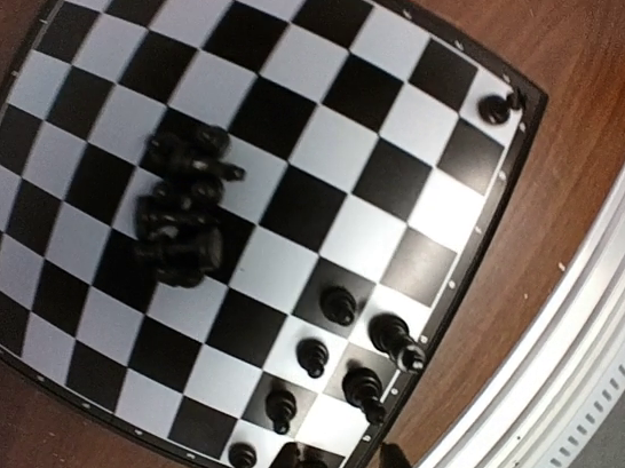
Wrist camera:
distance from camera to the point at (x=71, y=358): 17 centimetres.
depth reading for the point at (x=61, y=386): 17 centimetres.
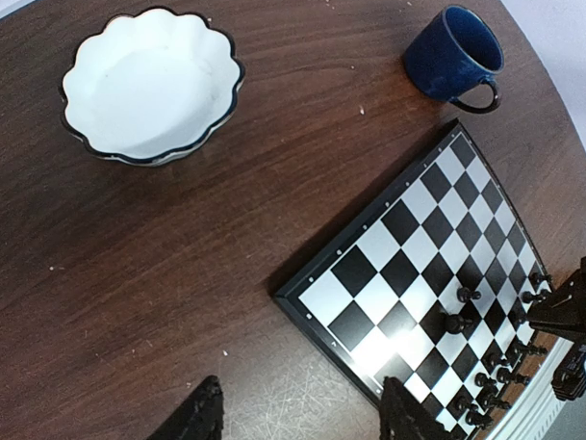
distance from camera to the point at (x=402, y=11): 36 centimetres.
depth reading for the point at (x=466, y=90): 30 centimetres.
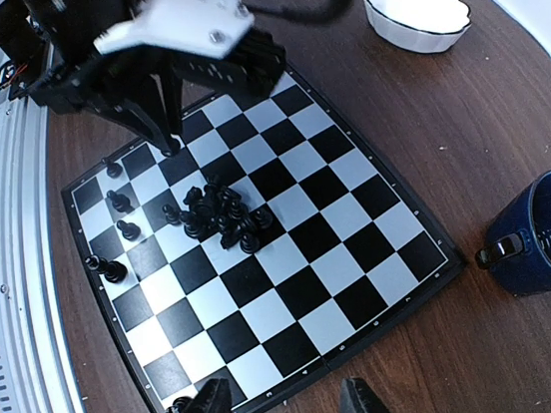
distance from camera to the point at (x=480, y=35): 37 centimetres.
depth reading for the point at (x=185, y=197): 29 centimetres.
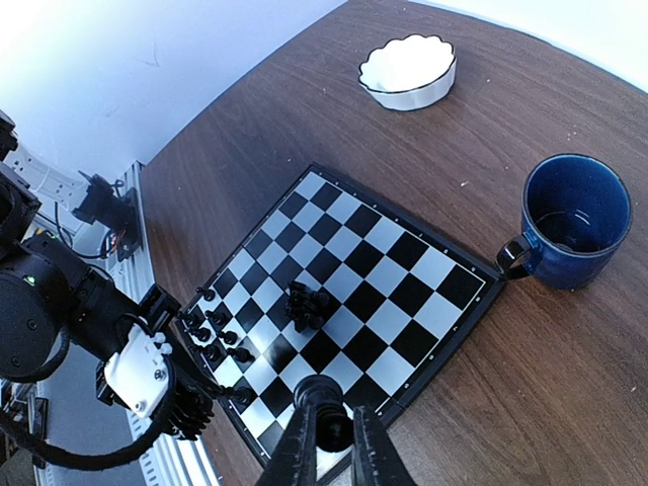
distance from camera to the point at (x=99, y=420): 42 centimetres.
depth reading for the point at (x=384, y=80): 46 centimetres.
